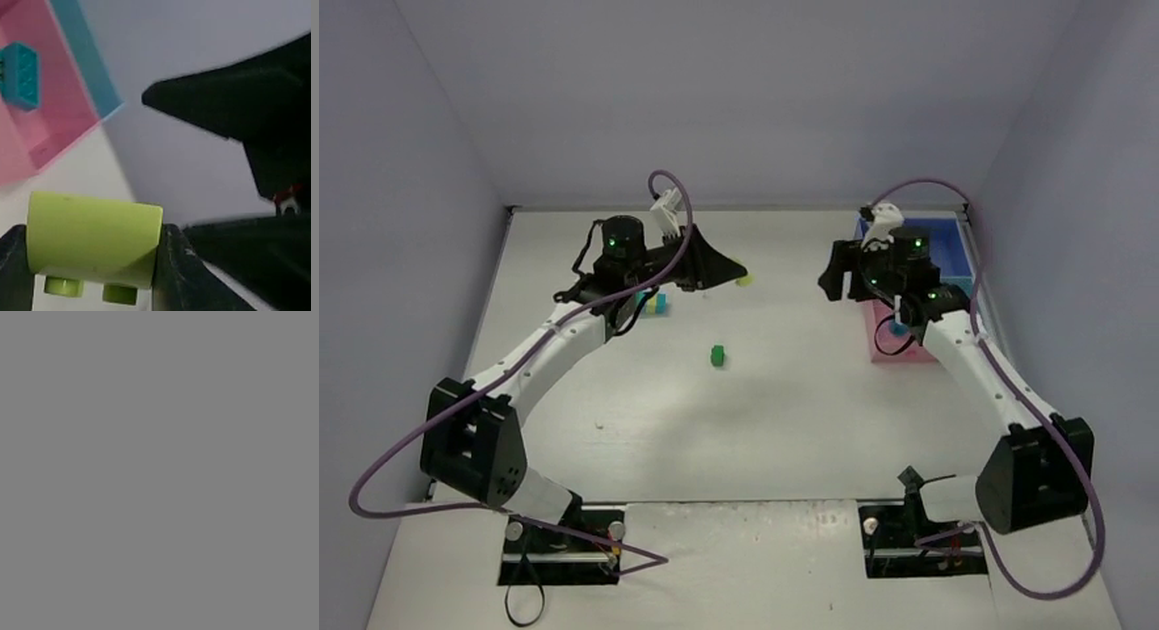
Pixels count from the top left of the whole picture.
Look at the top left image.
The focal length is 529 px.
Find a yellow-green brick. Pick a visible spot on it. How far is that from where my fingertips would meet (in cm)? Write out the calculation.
Where the fingertips would meet: pixel (83, 237), depth ~ 14.9 cm
Yellow-green brick: pixel (93, 234), depth ~ 12.0 cm
Forward = object depth - fingertip depth = 12.0 - 14.9 = -2.9 cm
Right of the fingertips ~ 0.3 cm
Down from the fingertips ~ -0.4 cm
Total distance = sqrt(forward**2 + right**2 + down**2) = sqrt((-2.9)**2 + 0.3**2 + (-0.4)**2) = 2.9 cm
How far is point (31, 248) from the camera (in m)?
0.125
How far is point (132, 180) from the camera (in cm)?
82.5
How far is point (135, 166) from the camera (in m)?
0.812
